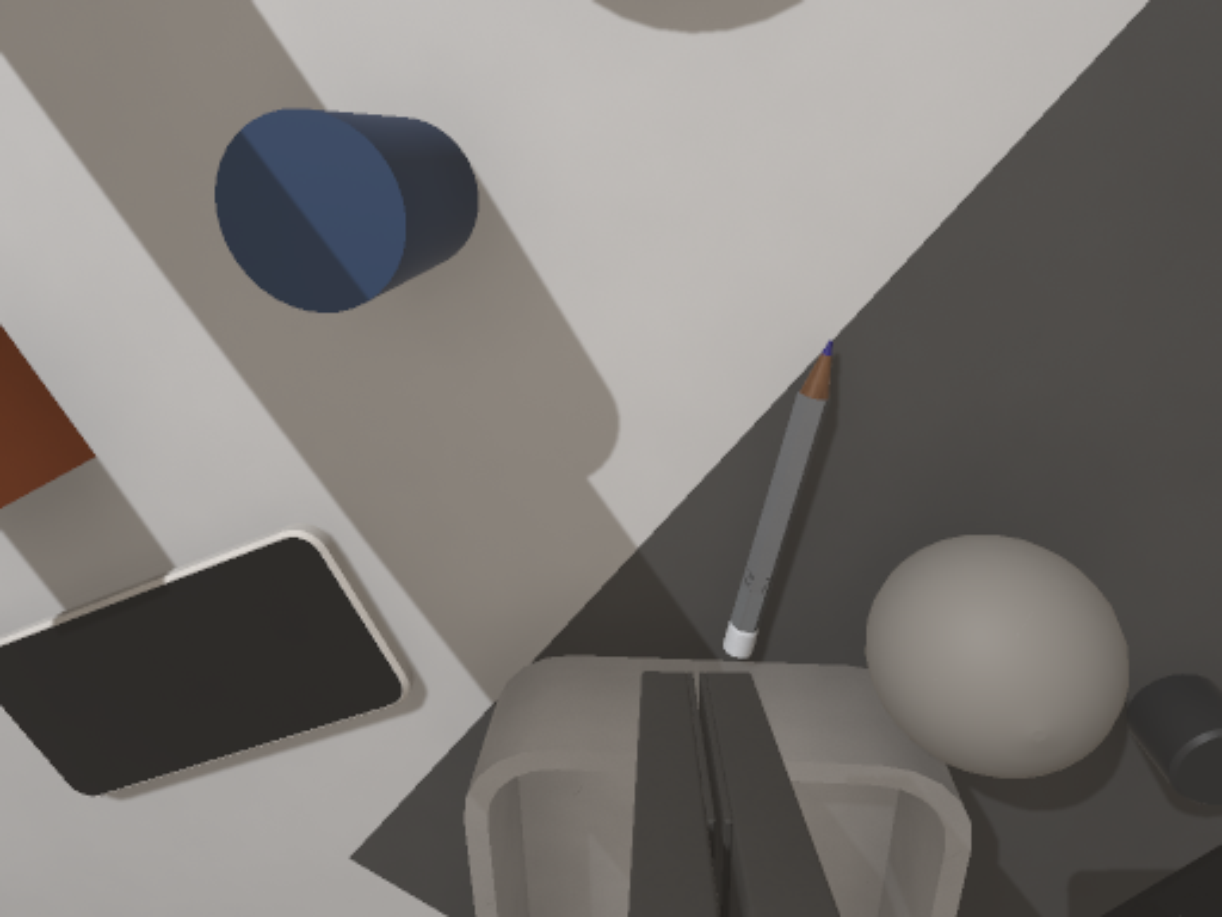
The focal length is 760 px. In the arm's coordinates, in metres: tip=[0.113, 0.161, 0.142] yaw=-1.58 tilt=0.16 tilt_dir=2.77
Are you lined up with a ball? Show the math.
Ball: at (996, 655)
Going straight down, the gripper lands at: (686, 446)
Offset right in the image ≈ 0.076 m
Offset up in the image ≈ -0.030 m
Image right, in the arm's axes = (cos(yaw), sin(yaw)) = (cos(-1.58), sin(-1.58)) = (-0.009, -1.000)
Image up, in the arm's axes = (-sin(yaw), cos(yaw)) = (1.000, -0.009)
Move = offset right × image right + offset up × image up = 0.076 × (-0.009, -1.000) + (-0.030) × (1.000, -0.009) = (-0.031, -0.076) m
Goal = tip + move = (0.113, 0.161) + (-0.031, -0.076) = (0.082, 0.085) m
Length of the move = √((-0.031)² + (-0.076)²) = 0.082 m
Lined up (within 0.02 m)? 0.082 ≥ 0.02, so no
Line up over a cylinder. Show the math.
Cylinder: at (342, 204)
Going straight down, the gripper lands at: (686, 446)
Offset right in the image ≈ -0.073 m
Offset up in the image ≈ 0.076 m
Image right, in the arm's axes = (cos(yaw), sin(yaw)) = (cos(-1.58), sin(-1.58)) = (-0.009, -1.000)
Image up, in the arm's axes = (-sin(yaw), cos(yaw)) = (1.000, -0.009)
Move = offset right × image right + offset up × image up = -0.073 × (-0.009, -1.000) + 0.076 × (1.000, -0.009) = (0.077, 0.072) m
Goal = tip + move = (0.113, 0.161) + (0.077, 0.072) = (0.190, 0.233) m
Length of the move = √(0.077² + 0.072²) = 0.105 m
Lined up to begin with (within 0.02 m)? 0.105 ≥ 0.02, so no
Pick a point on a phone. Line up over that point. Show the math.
Phone: at (201, 665)
Going straight down, the gripper lands at: (686, 446)
Offset right in the image ≈ -0.173 m
Offset up in the image ≈ -0.086 m
Image right, in the arm's axes = (cos(yaw), sin(yaw)) = (cos(-1.58), sin(-1.58)) = (-0.009, -1.000)
Image up, in the arm's axes = (-sin(yaw), cos(yaw)) = (1.000, -0.009)
Move = offset right × image right + offset up × image up = -0.173 × (-0.009, -1.000) + (-0.086) × (1.000, -0.009) = (-0.084, 0.174) m
Goal = tip + move = (0.113, 0.161) + (-0.084, 0.174) = (0.029, 0.335) m
Length of the move = √((-0.084)² + 0.174²) = 0.193 m
Lined up to begin with (within 0.02 m)? 0.193 ≥ 0.02, so no
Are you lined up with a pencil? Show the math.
Pencil: at (779, 507)
Going straight down, the gripper lands at: (686, 446)
Offset right in the image ≈ 0.028 m
Offset up in the image ≈ -0.016 m
Image right, in the arm's axes = (cos(yaw), sin(yaw)) = (cos(-1.58), sin(-1.58)) = (-0.009, -1.000)
Image up, in the arm's axes = (-sin(yaw), cos(yaw)) = (1.000, -0.009)
Move = offset right × image right + offset up × image up = 0.028 × (-0.009, -1.000) + (-0.016) × (1.000, -0.009) = (-0.016, -0.028) m
Goal = tip + move = (0.113, 0.161) + (-0.016, -0.028) = (0.097, 0.133) m
Length of the move = √((-0.016)² + (-0.028)²) = 0.032 m
Lined up (within 0.02 m)? 0.032 ≥ 0.02, so no
